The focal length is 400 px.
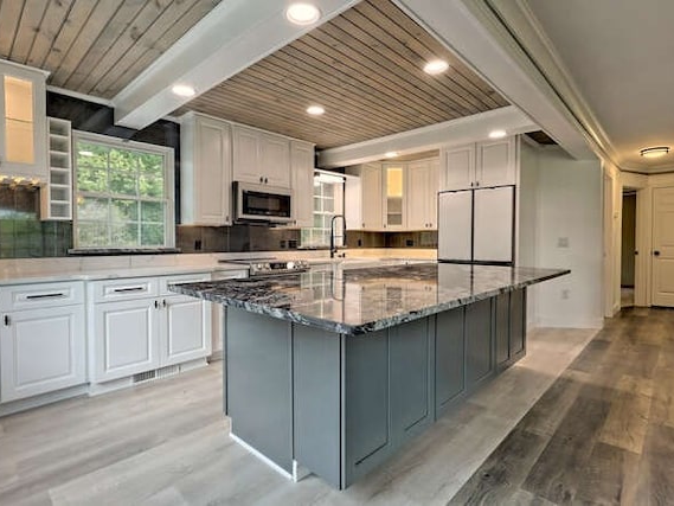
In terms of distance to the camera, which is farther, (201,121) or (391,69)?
(201,121)

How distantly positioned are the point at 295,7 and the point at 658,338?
5.31 meters

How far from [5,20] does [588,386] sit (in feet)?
15.2

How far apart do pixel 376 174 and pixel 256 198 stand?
88.9 inches

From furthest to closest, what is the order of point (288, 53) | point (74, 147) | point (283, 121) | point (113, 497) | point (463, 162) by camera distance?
point (463, 162)
point (283, 121)
point (74, 147)
point (288, 53)
point (113, 497)

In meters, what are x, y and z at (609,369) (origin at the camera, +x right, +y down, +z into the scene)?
(2.42, 1.03, 3.64)

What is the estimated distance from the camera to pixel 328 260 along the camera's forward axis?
5030mm

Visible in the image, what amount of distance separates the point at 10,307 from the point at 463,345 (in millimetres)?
2893

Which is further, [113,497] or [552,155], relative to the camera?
[552,155]

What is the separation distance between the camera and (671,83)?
3.20 metres

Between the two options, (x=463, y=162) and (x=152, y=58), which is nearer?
(x=152, y=58)

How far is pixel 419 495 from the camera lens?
1.83m

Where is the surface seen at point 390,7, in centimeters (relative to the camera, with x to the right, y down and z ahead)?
(28, -132, 217)

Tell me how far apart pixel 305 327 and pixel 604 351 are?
3.83m

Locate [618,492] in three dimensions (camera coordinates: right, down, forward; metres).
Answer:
(1.29, 1.10, 1.88)

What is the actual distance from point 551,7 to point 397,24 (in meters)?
0.81

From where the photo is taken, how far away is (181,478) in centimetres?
192

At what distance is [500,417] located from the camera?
2631mm

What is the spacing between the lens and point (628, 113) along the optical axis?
12.7 ft

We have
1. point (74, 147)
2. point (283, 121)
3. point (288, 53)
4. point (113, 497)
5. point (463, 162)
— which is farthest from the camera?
point (463, 162)

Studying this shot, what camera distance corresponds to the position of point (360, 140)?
4967 mm

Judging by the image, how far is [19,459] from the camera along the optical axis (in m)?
2.06

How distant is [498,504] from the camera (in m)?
1.78
